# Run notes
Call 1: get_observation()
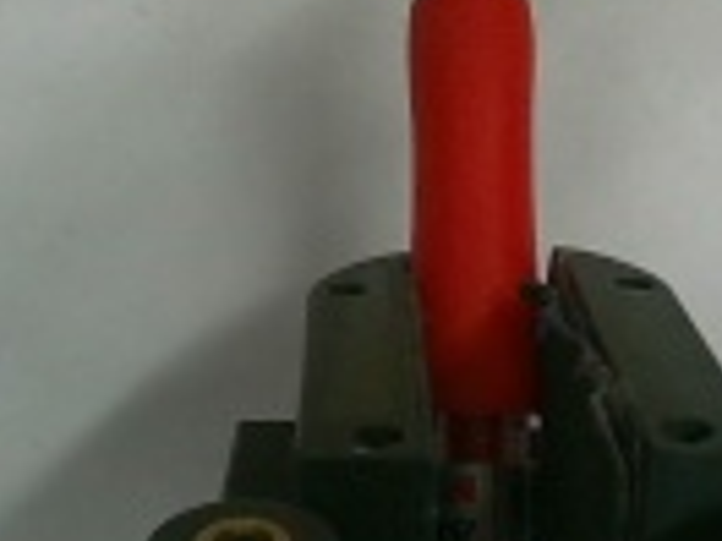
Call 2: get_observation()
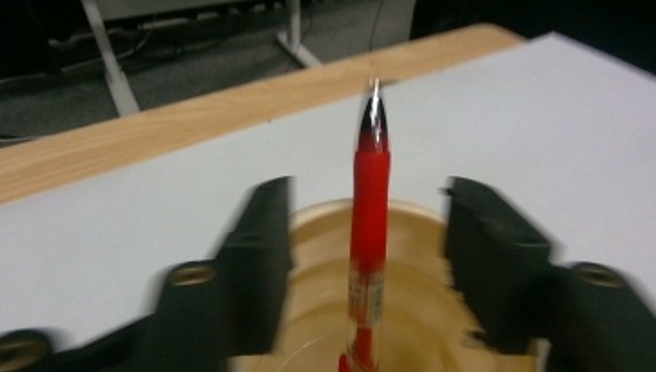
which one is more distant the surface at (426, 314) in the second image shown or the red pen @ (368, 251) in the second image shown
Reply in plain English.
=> The surface at (426, 314) in the second image shown, I'd say.
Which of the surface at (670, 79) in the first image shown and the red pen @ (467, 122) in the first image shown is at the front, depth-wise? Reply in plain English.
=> The nearer one is the red pen @ (467, 122) in the first image shown.
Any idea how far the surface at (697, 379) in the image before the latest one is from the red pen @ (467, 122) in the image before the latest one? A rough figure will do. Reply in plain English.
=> The distance is about 27 mm.
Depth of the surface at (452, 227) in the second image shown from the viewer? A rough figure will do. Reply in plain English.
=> Looks like 97 mm.
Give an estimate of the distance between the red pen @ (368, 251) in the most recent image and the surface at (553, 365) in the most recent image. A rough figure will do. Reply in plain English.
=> 42 mm or so.
